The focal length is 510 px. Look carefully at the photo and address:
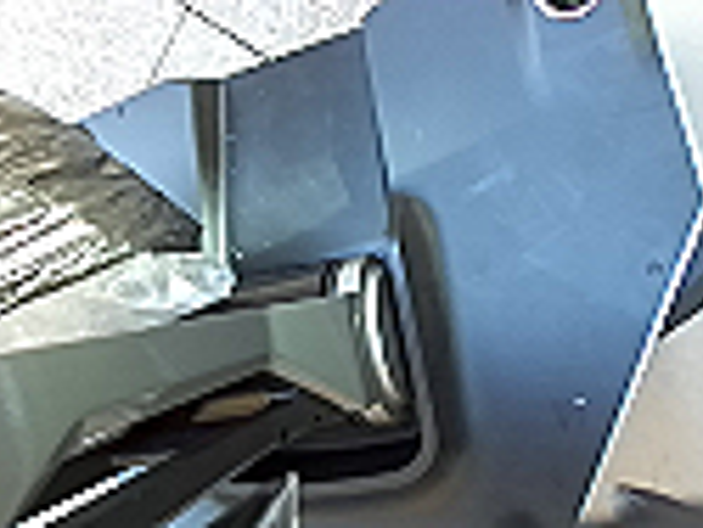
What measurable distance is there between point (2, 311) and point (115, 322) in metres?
0.050

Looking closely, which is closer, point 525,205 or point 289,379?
point 289,379

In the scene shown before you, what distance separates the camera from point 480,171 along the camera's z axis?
404 mm

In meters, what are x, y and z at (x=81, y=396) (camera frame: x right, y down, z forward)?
(-0.083, 0.041, 0.164)

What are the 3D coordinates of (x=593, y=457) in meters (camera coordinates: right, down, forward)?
(0.174, 0.140, 0.354)

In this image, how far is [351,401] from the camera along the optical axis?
1.045ft

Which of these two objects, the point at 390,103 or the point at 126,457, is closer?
the point at 126,457

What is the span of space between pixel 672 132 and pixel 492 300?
0.585ft

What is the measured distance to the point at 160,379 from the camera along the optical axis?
7.51 inches

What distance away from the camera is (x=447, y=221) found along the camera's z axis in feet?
1.341

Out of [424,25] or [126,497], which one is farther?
[424,25]

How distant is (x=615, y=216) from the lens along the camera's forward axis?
1.193ft

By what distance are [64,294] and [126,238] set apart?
0.056 m

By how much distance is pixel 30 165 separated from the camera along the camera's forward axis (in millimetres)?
281

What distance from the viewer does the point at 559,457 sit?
361 millimetres

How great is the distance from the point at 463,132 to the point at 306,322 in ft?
0.726

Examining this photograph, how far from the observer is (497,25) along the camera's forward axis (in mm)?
407
